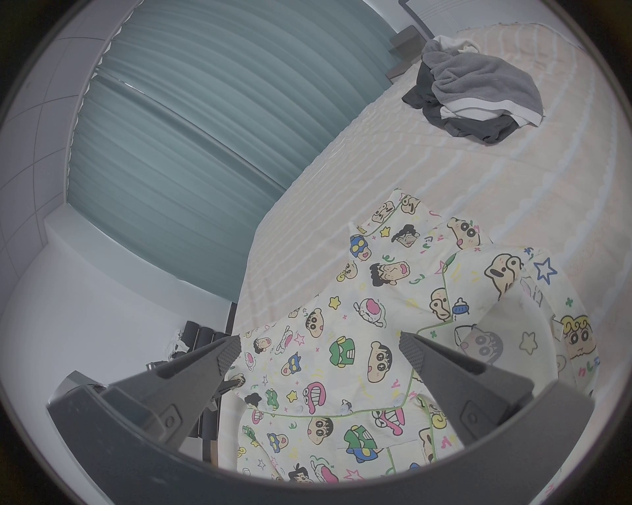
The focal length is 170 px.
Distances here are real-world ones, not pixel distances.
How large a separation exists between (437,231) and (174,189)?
181.9cm

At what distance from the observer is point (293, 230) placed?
653 mm

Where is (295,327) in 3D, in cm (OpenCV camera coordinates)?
(-4.1, 15.4, 33.4)

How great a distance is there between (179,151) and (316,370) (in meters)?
1.683

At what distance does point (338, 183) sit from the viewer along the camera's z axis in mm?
555

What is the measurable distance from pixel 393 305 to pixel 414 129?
0.466m

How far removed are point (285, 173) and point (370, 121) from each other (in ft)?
2.704

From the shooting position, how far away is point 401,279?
8.45 inches

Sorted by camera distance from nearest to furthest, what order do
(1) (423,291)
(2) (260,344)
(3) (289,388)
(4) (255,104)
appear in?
(1) (423,291) < (3) (289,388) < (2) (260,344) < (4) (255,104)

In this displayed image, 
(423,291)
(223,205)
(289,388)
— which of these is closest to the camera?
(423,291)

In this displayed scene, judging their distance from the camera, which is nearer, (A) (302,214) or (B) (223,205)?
(A) (302,214)

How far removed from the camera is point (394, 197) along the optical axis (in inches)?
11.95

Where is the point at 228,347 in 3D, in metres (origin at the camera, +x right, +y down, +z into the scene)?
(-0.046, 0.051, 0.079)

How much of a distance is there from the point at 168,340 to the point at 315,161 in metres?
2.246

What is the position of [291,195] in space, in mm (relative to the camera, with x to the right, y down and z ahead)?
(-138, -338, 977)

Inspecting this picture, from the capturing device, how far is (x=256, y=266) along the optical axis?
0.795m

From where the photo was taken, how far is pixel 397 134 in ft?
1.349

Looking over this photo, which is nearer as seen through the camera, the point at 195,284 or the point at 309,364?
the point at 309,364

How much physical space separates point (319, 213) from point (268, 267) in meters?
0.294

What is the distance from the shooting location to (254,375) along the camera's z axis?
33.6cm

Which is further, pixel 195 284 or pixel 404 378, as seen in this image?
pixel 195 284

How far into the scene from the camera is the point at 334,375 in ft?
0.718

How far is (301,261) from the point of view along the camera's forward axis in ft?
1.563
